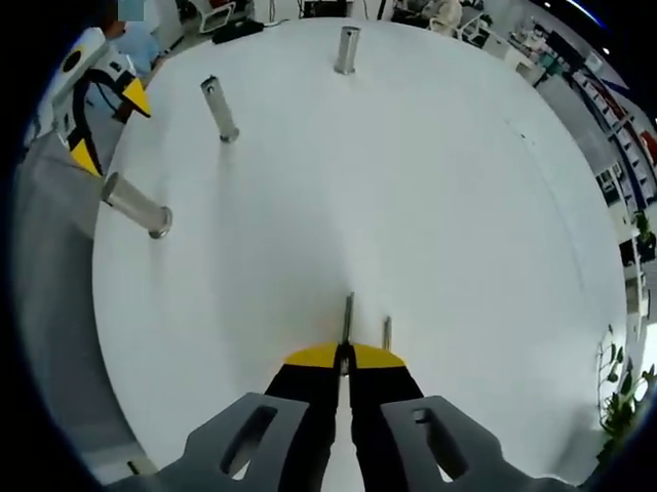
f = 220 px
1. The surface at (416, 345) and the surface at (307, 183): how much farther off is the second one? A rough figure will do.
2 cm
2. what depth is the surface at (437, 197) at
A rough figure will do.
16 cm
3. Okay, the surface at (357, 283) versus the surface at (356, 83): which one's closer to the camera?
The surface at (357, 283)
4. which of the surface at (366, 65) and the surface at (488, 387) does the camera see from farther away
The surface at (366, 65)
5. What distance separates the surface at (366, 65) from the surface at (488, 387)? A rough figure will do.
38 cm
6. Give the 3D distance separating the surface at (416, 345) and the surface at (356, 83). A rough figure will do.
26 cm
